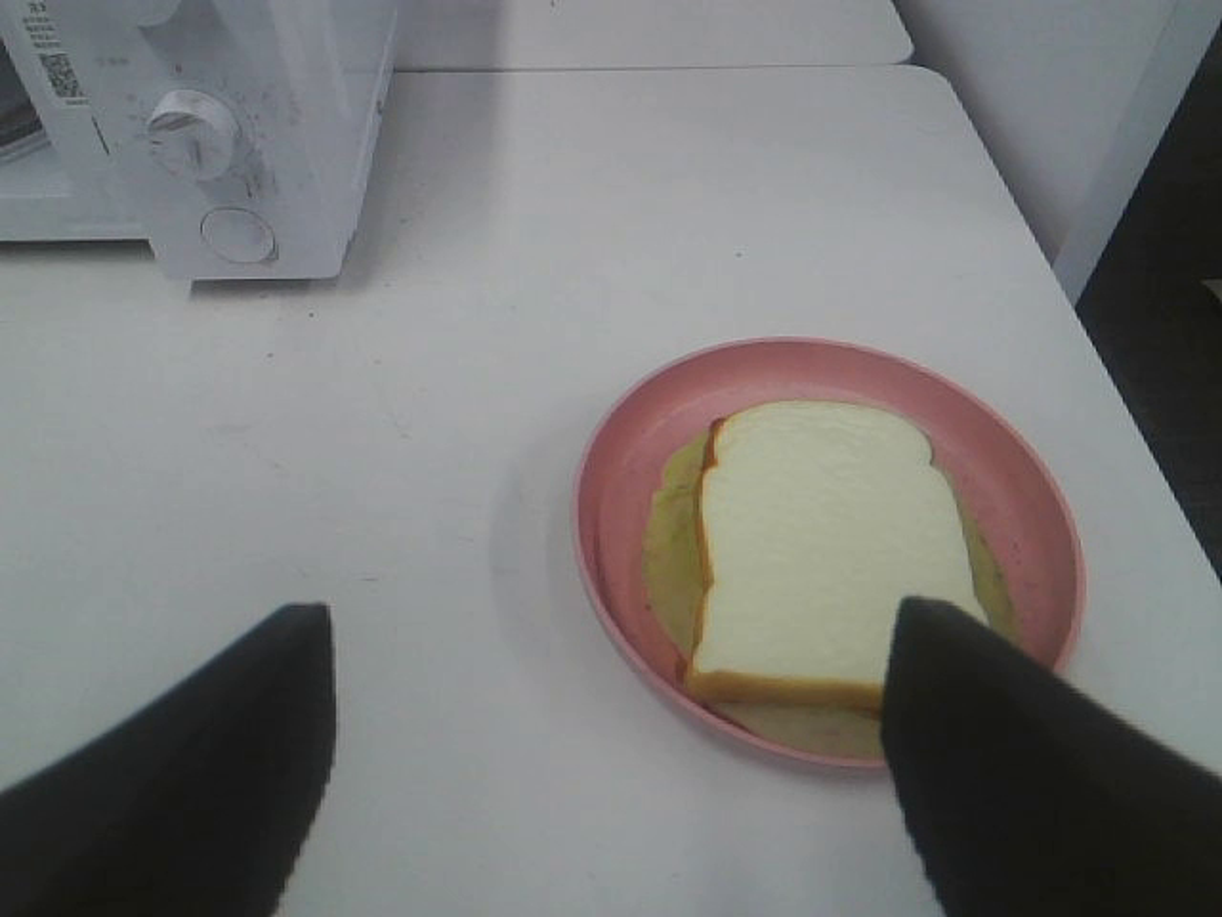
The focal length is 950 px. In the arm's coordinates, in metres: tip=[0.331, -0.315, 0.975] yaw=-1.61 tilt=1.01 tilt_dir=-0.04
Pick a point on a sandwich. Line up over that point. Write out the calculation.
Sandwich: pixel (825, 545)
Where the gripper would land: below the picture
Error right in the picture ≈ 0.088 m
Error up in the picture ≈ 0.133 m
Picture right, in the arm's axes = (cos(yaw), sin(yaw)) = (cos(-1.61), sin(-1.61)) = (-0.039, -0.999)
Picture up, in the arm's axes = (-sin(yaw), cos(yaw)) = (0.999, -0.039)
Move = error right × picture right + error up × picture up = 0.088 × (-0.039, -0.999) + 0.133 × (0.999, -0.039) = (0.129, -0.093) m
Target = tip + move = (0.331, -0.315) + (0.129, -0.093) = (0.460, -0.408) m
Distance to move = √(0.129² + (-0.093)²) = 0.159 m
Already lined up (within 0.02 m)? 0.159 ≥ 0.02, so no
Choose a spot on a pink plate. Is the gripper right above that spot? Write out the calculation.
Pink plate: pixel (621, 461)
Where the gripper would land: below the picture
Error right in the picture ≈ 0.013 m
Error up in the picture ≈ 0.199 m
Picture right, in the arm's axes = (cos(yaw), sin(yaw)) = (cos(-1.61), sin(-1.61)) = (-0.039, -0.999)
Picture up, in the arm's axes = (-sin(yaw), cos(yaw)) = (0.999, -0.039)
Move = error right × picture right + error up × picture up = 0.013 × (-0.039, -0.999) + 0.199 × (0.999, -0.039) = (0.198, -0.021) m
Target = tip + move = (0.331, -0.315) + (0.198, -0.021) = (0.529, -0.336) m
Distance to move = √(0.198² + (-0.021)²) = 0.199 m
Lined up (within 0.02 m)? 0.199 ≥ 0.02, so no
